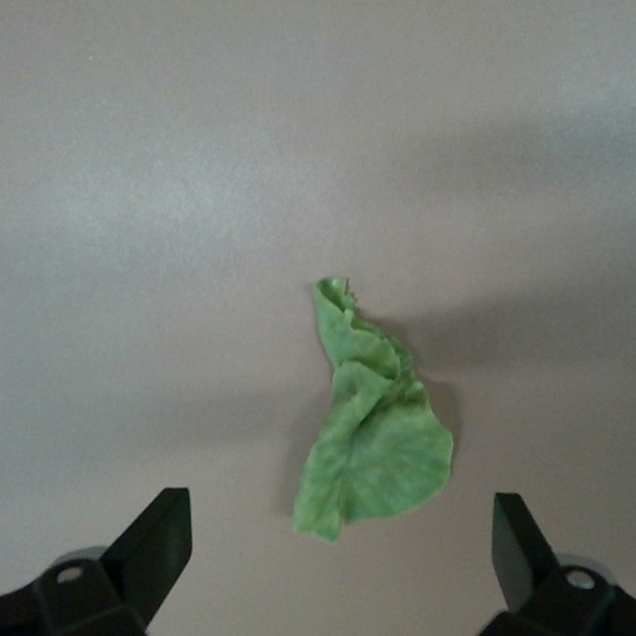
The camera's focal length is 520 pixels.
Q: Let me know the depth of the wrinkly green lettuce. Measure in mm. Number only.
A: 279
Q: Relative to the hand, does the wrinkly green lettuce fall on the left or right?
A: right
